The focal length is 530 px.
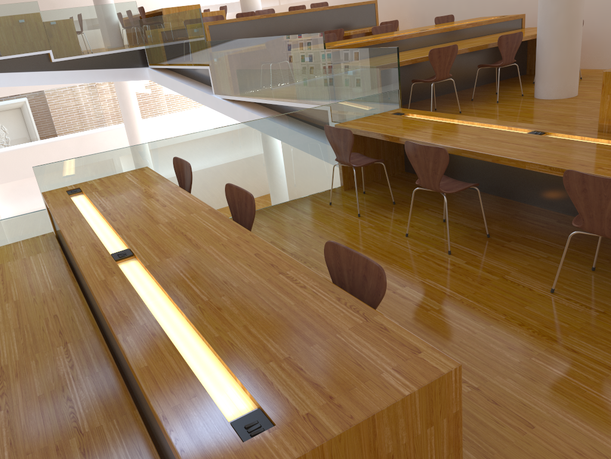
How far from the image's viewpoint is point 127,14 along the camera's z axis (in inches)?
372

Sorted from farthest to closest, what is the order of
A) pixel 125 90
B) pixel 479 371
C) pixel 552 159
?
pixel 125 90, pixel 552 159, pixel 479 371

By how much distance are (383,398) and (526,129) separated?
2911mm

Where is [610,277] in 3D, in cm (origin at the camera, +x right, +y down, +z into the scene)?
(168, 26, 292)

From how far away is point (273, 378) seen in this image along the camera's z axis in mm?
1500

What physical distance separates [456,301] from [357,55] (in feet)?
10.4

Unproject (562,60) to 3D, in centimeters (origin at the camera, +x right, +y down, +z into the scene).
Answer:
(263, -173, 541)

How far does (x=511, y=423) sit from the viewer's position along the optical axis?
203cm

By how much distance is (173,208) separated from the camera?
3030 mm

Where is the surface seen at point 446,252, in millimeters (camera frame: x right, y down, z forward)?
(912, 149, 3435)

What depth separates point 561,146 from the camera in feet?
10.6

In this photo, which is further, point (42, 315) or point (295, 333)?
point (42, 315)

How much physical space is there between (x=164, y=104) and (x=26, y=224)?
11.7m

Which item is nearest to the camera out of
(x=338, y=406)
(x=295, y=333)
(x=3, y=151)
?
(x=338, y=406)

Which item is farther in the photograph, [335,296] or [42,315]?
[42,315]

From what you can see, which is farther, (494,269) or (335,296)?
(494,269)

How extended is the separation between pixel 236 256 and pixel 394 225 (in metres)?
1.91

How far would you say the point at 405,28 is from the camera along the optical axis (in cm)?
977

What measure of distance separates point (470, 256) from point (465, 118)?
4.56ft

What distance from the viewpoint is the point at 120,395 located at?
201cm

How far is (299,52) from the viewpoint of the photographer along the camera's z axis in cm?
599

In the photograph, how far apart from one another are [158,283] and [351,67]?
3.85 m

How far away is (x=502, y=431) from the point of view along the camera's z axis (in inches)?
78.9
